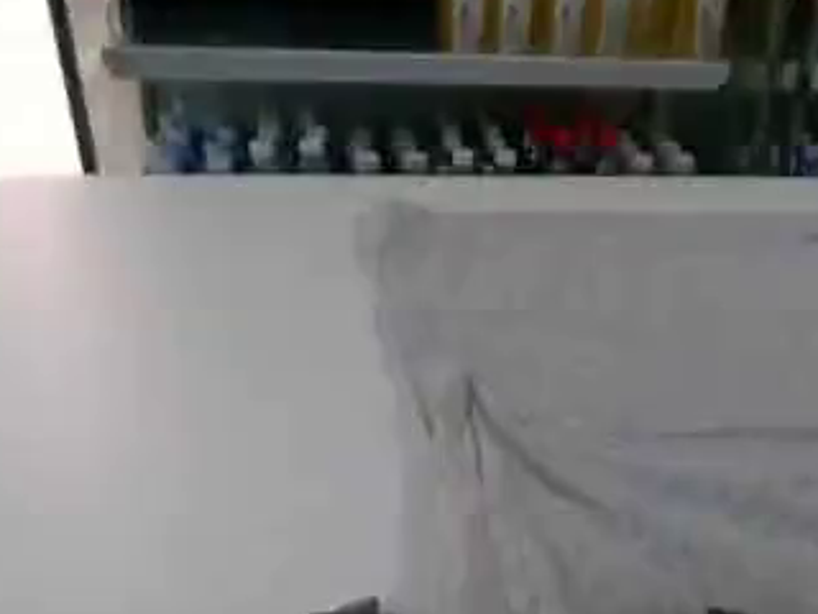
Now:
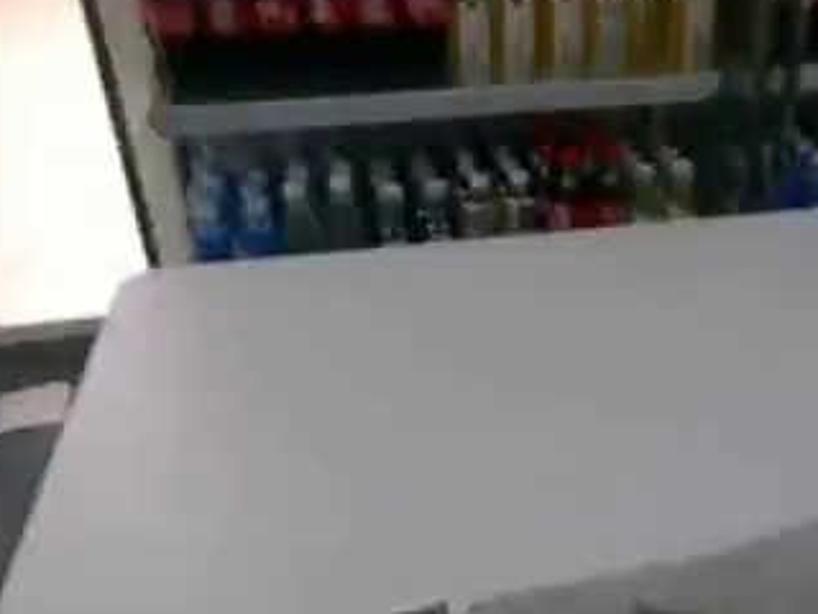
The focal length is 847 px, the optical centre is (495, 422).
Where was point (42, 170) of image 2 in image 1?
[5, 117]
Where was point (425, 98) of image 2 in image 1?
[412, 60]
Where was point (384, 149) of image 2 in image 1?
[364, 118]
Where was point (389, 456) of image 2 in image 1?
[252, 404]
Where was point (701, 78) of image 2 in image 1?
[710, 66]
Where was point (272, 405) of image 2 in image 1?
[119, 333]
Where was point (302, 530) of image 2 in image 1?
[105, 488]
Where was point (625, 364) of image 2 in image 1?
[579, 320]
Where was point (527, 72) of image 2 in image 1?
[524, 43]
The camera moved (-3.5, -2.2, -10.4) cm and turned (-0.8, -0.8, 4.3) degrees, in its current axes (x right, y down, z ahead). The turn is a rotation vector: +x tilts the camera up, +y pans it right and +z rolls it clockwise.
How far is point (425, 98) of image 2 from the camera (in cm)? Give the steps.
Match in image 1: (412, 60)
Lens distortion: small
Without the rotation = (412, 60) rotated by (0.8, 0.8, -4.3) degrees = (396, 53)
Disparity in y = 53 - 98 = -45 px
Pixels from centre = 53 - 422 = -369 px
Depth = (focal length × move down - pixels from centre × move ahead) / disparity = (847 × (-2.2) - (-369) × (-10.4)) / (-45) = (-1863.4 - 3837.6) / (-45) = -5701 / (-45) = 126.7 cm
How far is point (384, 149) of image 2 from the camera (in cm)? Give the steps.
Match in image 1: (364, 118)
Lens distortion: small
Without the rotation = (364, 118) rotated by (0.8, 0.8, -4.3) degrees = (353, 116)
Disparity in y = 116 - 149 = -33 px
Pixels from centre = 116 - 422 = -306 px
Depth = (focal length × move down - pixels from centre × move ahead) / disparity = (847 × (-2.2) - (-306) × (-10.4)) / (-33) = (-1863.4 - 3182.4) / (-33) = -5045.8 / (-33) = 152.9 cm
